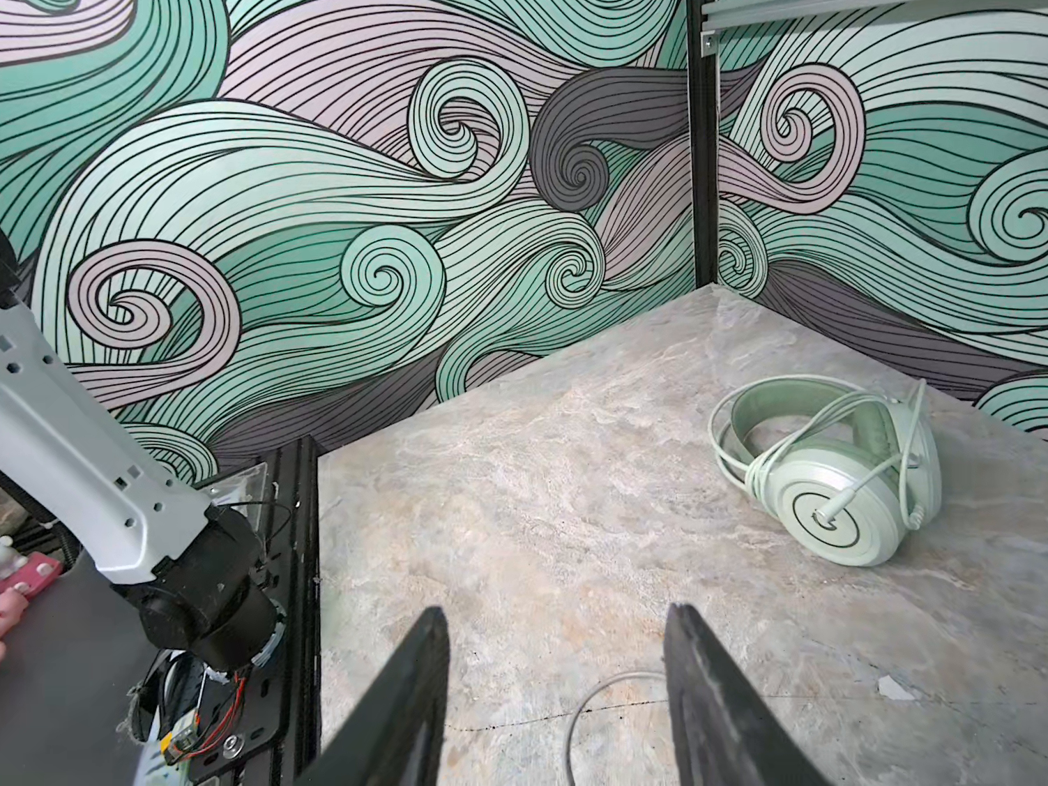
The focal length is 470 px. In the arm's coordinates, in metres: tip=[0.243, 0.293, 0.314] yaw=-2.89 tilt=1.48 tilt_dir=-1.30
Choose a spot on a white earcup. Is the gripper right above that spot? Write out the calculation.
White earcup: at (864, 534)
Spot straight below the gripper: below the image
Error right in the image ≈ 0.211 m
Error up in the image ≈ 0.194 m
Image right, in the arm's axes = (cos(yaw), sin(yaw)) = (cos(-2.89), sin(-2.89)) = (-0.969, -0.249)
Image up, in the arm's axes = (-sin(yaw), cos(yaw)) = (0.249, -0.969)
Move = error right × image right + error up × image up = 0.211 × (-0.969, -0.249) + 0.194 × (0.249, -0.969) = (-0.156, -0.241) m
Goal = tip + move = (0.243, 0.293) + (-0.156, -0.241) = (0.087, 0.052) m
Distance to move = √((-0.156)² + (-0.241)²) = 0.287 m
Lined up (within 0.02 m)? 0.287 ≥ 0.02, so no
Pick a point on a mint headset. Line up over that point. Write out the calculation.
Mint headset: at (850, 494)
Spot straight below the gripper: below the image
Error right in the image ≈ 0.200 m
Error up in the image ≈ 0.203 m
Image right, in the arm's axes = (cos(yaw), sin(yaw)) = (cos(-2.89), sin(-2.89)) = (-0.969, -0.249)
Image up, in the arm's axes = (-sin(yaw), cos(yaw)) = (0.249, -0.969)
Move = error right × image right + error up × image up = 0.200 × (-0.969, -0.249) + 0.203 × (0.249, -0.969) = (-0.143, -0.247) m
Goal = tip + move = (0.243, 0.293) + (-0.143, -0.247) = (0.100, 0.046) m
Distance to move = √((-0.143)² + (-0.247)²) = 0.285 m
Lined up to begin with (within 0.02 m)? 0.285 ≥ 0.02, so no
